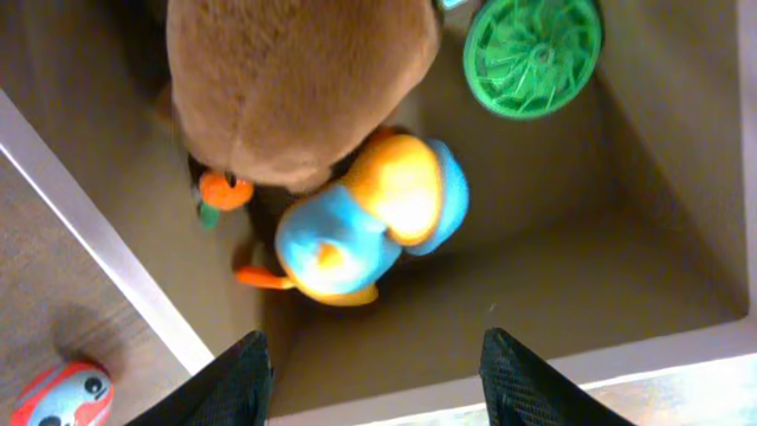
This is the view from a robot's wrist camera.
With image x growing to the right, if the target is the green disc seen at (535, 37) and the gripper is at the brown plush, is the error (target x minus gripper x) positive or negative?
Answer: positive
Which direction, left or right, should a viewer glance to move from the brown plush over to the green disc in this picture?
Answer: right
